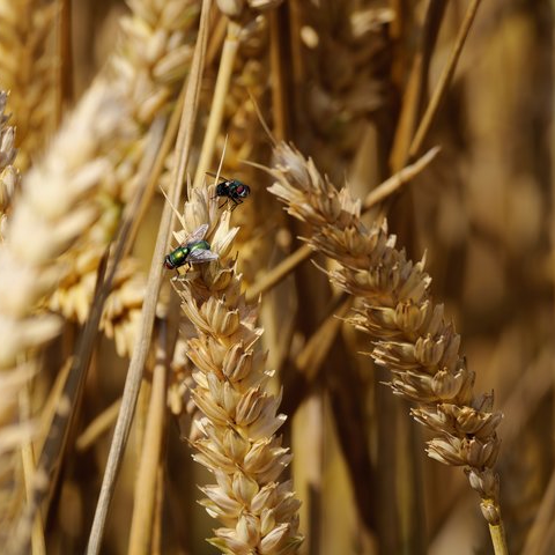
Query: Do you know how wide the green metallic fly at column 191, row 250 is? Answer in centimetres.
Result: 0.5 centimetres.
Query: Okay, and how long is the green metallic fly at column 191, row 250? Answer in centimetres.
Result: 1.0 centimetres.
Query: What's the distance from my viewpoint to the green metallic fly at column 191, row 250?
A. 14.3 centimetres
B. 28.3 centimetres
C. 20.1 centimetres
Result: C.
